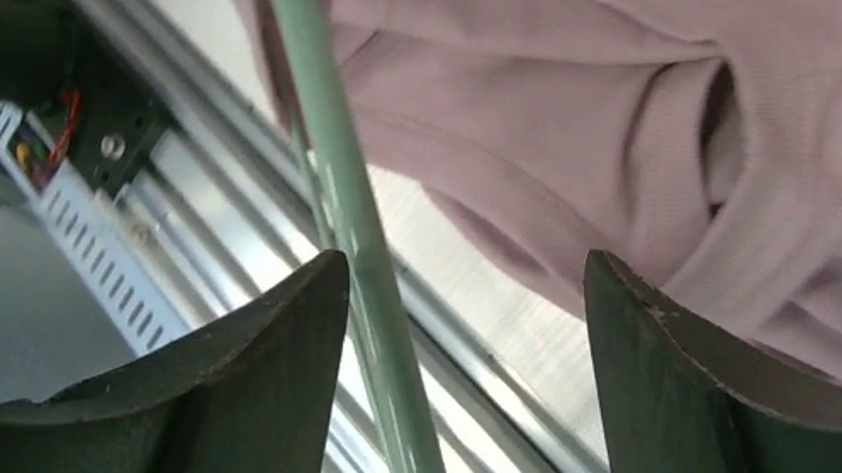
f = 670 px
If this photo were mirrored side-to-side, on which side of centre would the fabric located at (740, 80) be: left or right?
left
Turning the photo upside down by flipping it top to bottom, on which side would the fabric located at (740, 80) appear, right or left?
right
